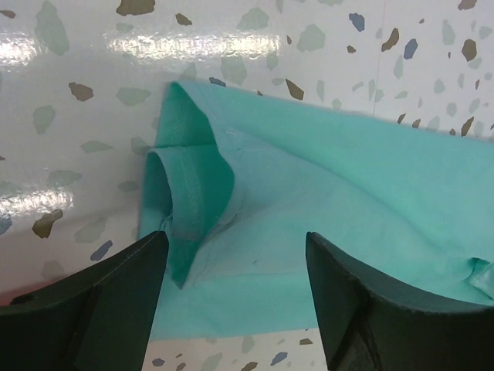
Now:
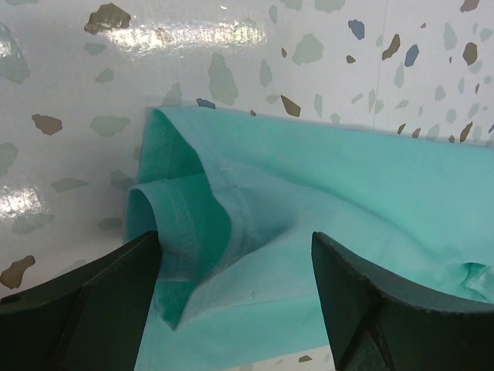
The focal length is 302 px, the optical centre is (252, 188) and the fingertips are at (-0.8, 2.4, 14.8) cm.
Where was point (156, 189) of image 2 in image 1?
[169, 154]
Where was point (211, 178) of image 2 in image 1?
[218, 138]
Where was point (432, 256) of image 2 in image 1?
[433, 247]
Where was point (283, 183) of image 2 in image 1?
[285, 156]
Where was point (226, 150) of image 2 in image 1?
[234, 122]
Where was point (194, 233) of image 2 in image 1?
[200, 195]
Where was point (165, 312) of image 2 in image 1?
[174, 272]
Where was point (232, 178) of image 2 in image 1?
[237, 141]
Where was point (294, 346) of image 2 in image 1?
[295, 323]
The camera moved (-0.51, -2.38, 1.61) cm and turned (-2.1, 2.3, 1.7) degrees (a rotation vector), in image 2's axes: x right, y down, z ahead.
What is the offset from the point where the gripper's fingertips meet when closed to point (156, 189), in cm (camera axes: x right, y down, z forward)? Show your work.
Match in image 1: (169, 154)
Lens distortion: small
With the camera's turn undone = (169, 154) rotated by (2.1, -2.3, -1.7) degrees = (154, 145)
Parallax in y = 145 - 189 = -44 px
Pixels from centre = 145 - 188 = -43 px
Depth = (focal length * move down - pixels from centre * move ahead) / parallax = (302 * (-2.38) - (-43) * 1.61) / (-44) = (-718.76 - (-69.23)) / (-44) = -649.53 / (-44) = 14.8 cm
Right of the camera = (x - centre x) * depth / focal length = (156 - 252) * 14.8 / 302 = -4.7 cm
Down from the camera = (y - centre y) * depth / focal length = (189 - 188) * 14.8 / 302 = 0.0 cm
Offset = (right, down, depth) - fingertips = (-4.7, 0.0, 14.8) - (-0.8, 2.4, 14.8) = (-3.9, -2.4, 0.0) cm
Would closing now pinch that exact spot? no
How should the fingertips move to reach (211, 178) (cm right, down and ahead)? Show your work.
Match in image 1: (218, 138)
Lens distortion: small
With the camera's turn undone = (218, 138) rotated by (2.1, -2.3, -1.7) degrees = (204, 127)
Parallax in y = 127 - 178 = -51 px
Pixels from centre = 127 - 188 = -61 px
Depth = (focal length * move down - pixels from centre * move ahead) / parallax = (302 * (-2.38) - (-61) * 1.61) / (-51) = (-718.76 - (-98.21)) / (-51) = -620.55 / (-51) = 12.2 cm
Right of the camera = (x - centre x) * depth / focal length = (211 - 252) * 12.2 / 302 = -1.7 cm
Down from the camera = (y - centre y) * depth / focal length = (178 - 188) * 12.2 / 302 = -0.4 cm
Offset = (right, down, depth) - fingertips = (-1.7, -0.4, 12.2) - (-0.8, 2.4, 14.8) = (-0.9, -2.8, -2.6) cm
Would closing now pinch that exact spot? no
